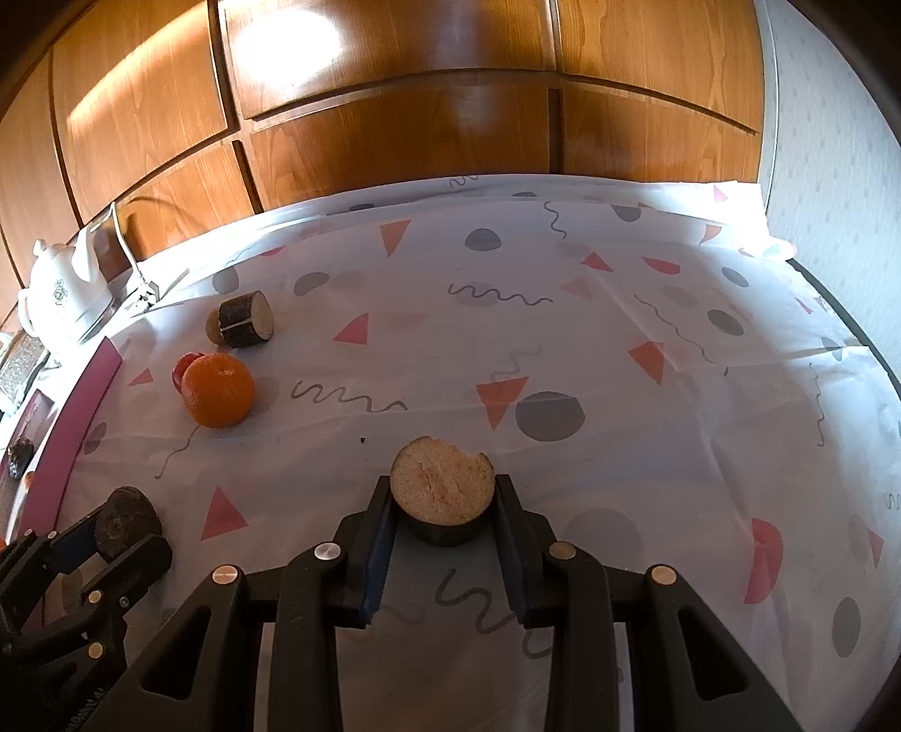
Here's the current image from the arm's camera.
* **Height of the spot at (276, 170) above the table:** 0.084 m
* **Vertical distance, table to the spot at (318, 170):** 0.067 m
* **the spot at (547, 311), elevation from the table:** 0.000 m
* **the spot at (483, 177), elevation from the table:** 0.031 m
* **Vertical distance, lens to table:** 0.116 m
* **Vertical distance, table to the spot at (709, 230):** 0.024 m
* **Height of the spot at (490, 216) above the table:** 0.024 m
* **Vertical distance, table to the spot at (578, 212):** 0.027 m
